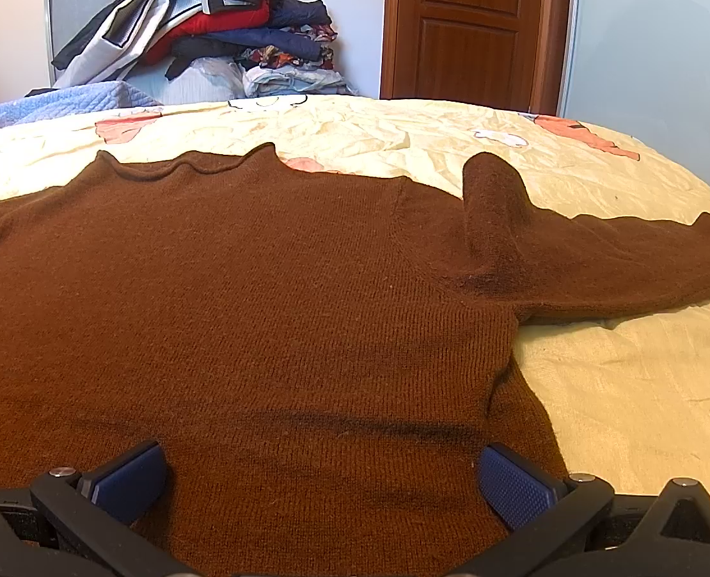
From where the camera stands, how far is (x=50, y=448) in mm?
132

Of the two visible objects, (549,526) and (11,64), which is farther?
(11,64)

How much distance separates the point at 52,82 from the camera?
81.61 inches

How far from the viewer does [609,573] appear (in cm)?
5.1

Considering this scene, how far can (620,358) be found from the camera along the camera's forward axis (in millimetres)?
190

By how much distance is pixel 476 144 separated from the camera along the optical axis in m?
0.464

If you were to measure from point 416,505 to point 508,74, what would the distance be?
2662mm

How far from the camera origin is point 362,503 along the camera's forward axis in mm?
127

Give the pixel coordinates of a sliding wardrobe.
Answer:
(664, 23)

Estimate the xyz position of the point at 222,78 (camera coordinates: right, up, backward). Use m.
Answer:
(-0.523, 0.868, -1.758)

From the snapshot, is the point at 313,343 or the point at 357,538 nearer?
the point at 357,538

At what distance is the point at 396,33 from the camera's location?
2.155 meters

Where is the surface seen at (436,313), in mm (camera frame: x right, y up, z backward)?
(34, -10, -197)

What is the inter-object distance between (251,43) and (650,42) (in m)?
1.514

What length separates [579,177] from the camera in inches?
15.69

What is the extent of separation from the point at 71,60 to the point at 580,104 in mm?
2120

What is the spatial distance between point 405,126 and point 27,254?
0.399m

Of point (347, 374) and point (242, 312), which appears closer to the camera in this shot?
point (347, 374)
